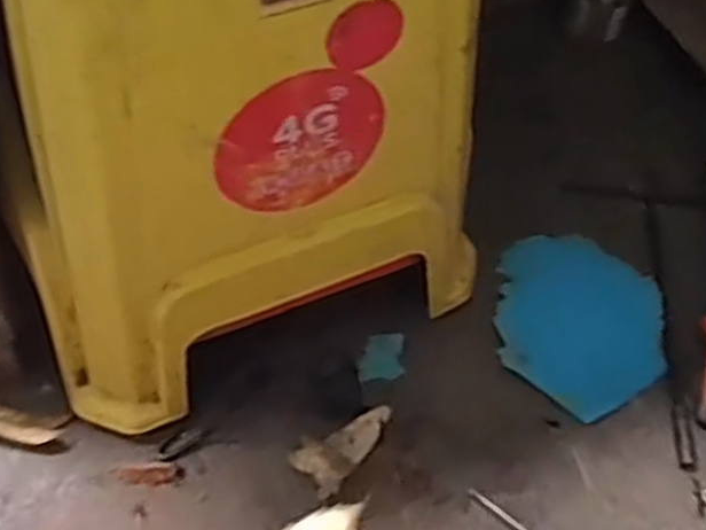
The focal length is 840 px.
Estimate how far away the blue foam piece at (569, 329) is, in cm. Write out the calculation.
Edges: (579, 236), (579, 421)
True span ≈ 16.8 cm
Apparent span = 421 - 236 = 185 px
Depth = focal length * true span / apparent span = 840 * 16.8 / 185 = 76.3 cm
